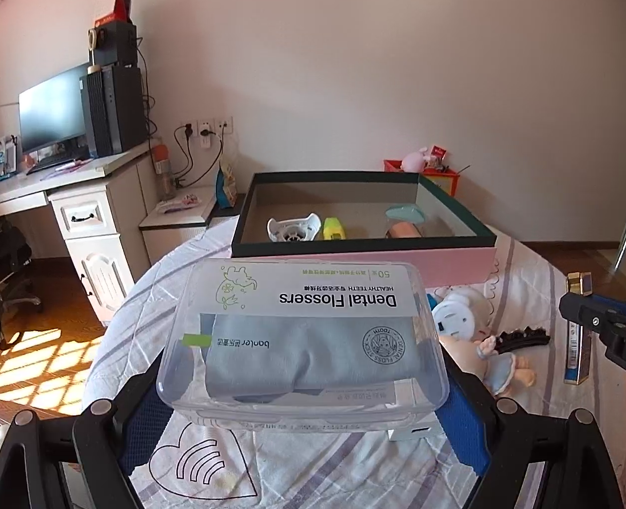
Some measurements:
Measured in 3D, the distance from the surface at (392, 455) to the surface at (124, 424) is 158 mm.
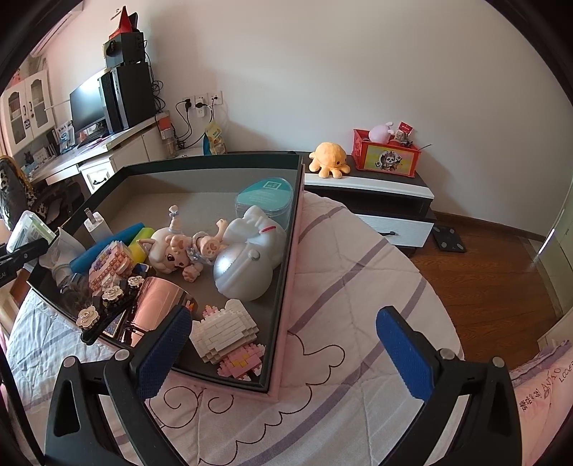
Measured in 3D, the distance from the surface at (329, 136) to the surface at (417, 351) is 1223 mm.
